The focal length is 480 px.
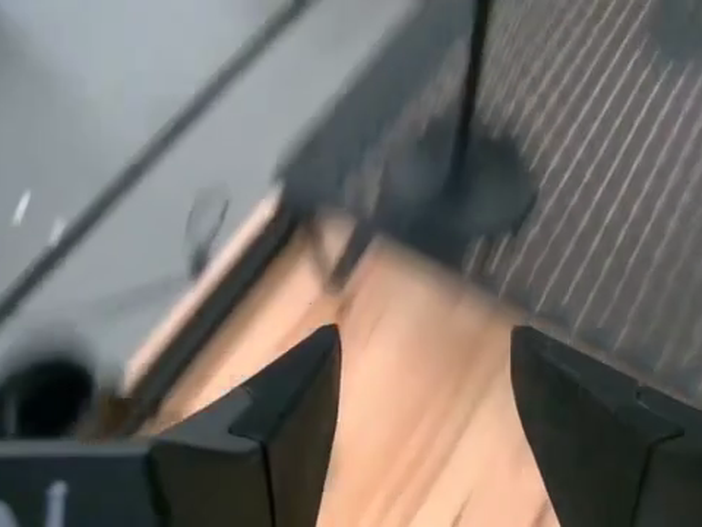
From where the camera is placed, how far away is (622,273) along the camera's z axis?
182 millimetres

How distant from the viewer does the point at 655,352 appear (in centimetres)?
16.8

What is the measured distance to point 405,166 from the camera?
212mm

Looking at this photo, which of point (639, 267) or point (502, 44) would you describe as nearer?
point (639, 267)

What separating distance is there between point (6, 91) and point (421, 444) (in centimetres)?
199.4

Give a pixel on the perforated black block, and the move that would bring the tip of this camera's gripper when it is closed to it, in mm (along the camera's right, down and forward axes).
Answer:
(676, 192), offset (121, -51, 84)

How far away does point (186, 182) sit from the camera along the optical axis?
1.452 m

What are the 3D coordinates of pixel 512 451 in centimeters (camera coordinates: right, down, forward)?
(10.0, 11.6, 28.3)

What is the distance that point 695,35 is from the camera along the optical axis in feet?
0.731

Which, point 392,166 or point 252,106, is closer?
point 392,166

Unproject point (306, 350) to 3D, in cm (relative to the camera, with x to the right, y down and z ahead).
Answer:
(-0.8, 1.7, 9.1)

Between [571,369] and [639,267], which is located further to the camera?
[639,267]

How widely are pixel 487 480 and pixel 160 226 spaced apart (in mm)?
1308

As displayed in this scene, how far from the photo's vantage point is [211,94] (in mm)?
1577

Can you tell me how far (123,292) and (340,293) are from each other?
3.821 feet

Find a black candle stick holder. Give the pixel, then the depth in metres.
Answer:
(471,161), 0.195 metres

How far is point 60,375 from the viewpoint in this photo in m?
0.322

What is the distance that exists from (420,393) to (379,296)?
2.87 inches

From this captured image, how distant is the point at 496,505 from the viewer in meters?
0.273
